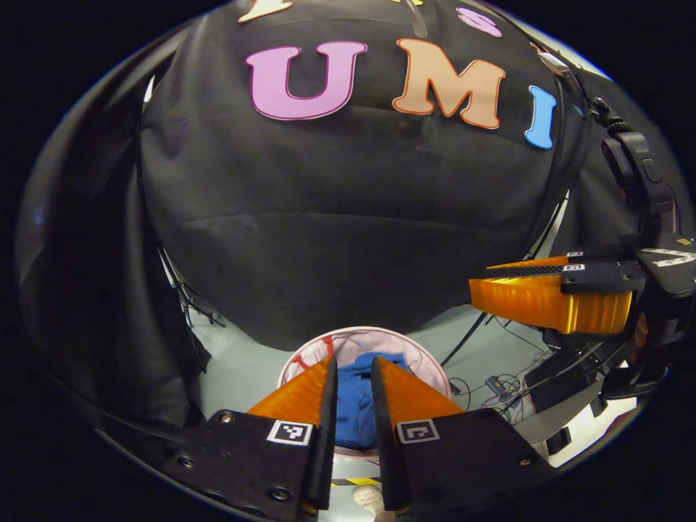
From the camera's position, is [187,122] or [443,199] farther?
[443,199]

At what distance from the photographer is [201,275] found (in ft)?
1.074

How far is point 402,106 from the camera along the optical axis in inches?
6.97

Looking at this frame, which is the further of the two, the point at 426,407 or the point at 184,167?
the point at 184,167

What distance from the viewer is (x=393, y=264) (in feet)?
1.168

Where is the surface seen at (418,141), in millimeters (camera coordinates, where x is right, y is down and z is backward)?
(74, -146, -209)

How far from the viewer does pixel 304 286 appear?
0.371 meters

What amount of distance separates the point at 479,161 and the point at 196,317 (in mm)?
925

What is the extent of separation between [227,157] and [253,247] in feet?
0.470

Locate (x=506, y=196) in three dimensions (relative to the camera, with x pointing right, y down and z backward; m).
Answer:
(0.239, -0.112, -0.280)

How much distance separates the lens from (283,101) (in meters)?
0.163

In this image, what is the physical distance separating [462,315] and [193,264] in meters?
0.870

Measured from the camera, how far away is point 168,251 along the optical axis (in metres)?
0.283

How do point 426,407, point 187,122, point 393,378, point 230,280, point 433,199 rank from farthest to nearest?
1. point 230,280
2. point 433,199
3. point 187,122
4. point 393,378
5. point 426,407

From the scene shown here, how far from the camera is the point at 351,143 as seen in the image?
20.6cm

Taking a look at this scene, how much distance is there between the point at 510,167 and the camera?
240 mm

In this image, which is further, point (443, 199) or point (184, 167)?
point (443, 199)

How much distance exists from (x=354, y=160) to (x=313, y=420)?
244 millimetres

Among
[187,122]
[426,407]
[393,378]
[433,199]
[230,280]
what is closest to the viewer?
[426,407]

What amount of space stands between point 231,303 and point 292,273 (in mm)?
158

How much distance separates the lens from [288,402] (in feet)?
0.279

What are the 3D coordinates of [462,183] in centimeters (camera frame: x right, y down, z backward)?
(14.6, -11.3, -25.5)

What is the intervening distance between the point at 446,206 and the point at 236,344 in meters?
0.727
